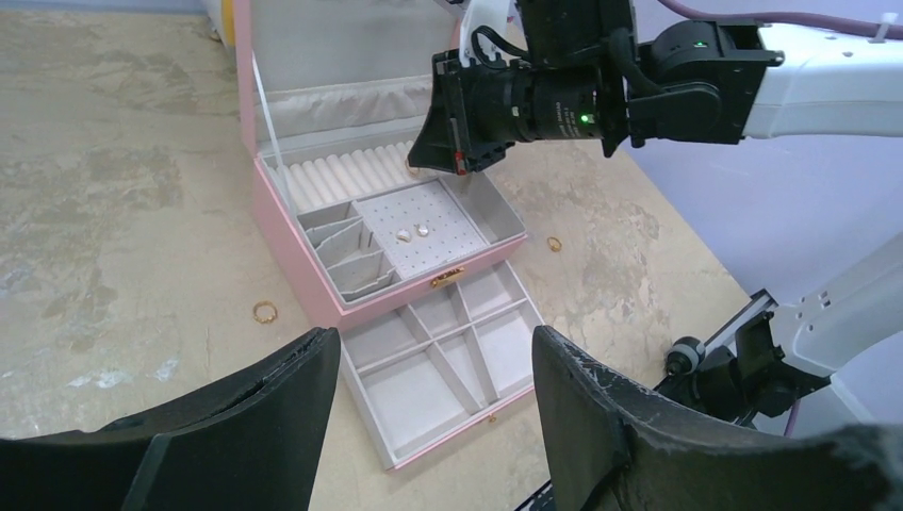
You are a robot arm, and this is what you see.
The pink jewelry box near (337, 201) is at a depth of four hundred twenty-five millimetres.
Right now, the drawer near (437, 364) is three hundred eight millimetres from the gripper tips.
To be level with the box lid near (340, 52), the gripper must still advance three hundred thirty-six millimetres.
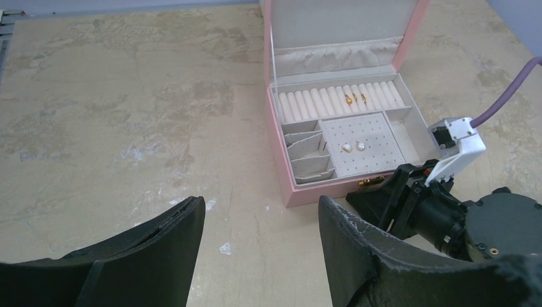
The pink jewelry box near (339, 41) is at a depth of four hundred six millimetres.
